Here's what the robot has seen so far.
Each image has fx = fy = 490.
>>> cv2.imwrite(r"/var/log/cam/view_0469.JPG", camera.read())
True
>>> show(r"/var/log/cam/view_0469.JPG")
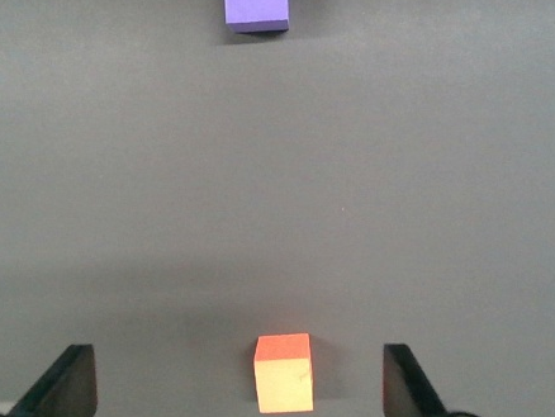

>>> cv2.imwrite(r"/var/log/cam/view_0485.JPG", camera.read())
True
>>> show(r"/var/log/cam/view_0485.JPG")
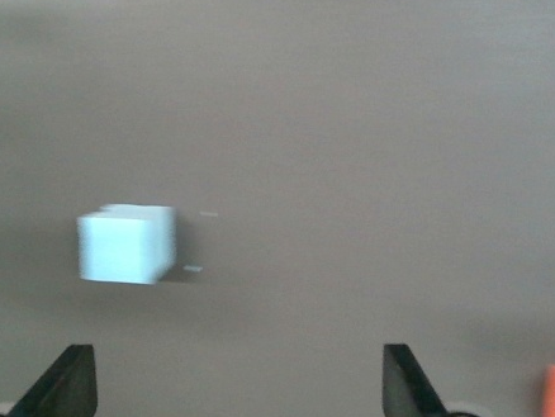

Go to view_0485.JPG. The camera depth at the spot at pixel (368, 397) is 0.51m.
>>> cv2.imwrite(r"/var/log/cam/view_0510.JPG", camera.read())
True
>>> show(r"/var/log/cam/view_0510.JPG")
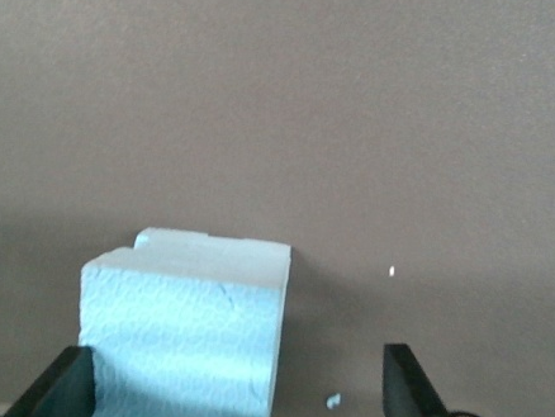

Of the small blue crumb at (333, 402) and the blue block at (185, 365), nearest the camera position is the blue block.
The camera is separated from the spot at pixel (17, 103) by 0.19m.
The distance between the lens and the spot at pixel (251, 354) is 0.14m.
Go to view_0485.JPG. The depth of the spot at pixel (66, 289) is 0.51m.
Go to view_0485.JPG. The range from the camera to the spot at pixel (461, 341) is 0.49m.
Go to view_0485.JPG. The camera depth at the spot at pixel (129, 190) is 0.49m.
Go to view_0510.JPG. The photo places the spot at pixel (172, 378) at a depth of 0.14m.
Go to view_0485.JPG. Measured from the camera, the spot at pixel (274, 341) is 0.51m away.
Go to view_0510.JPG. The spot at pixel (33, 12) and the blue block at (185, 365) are 0.15m apart.
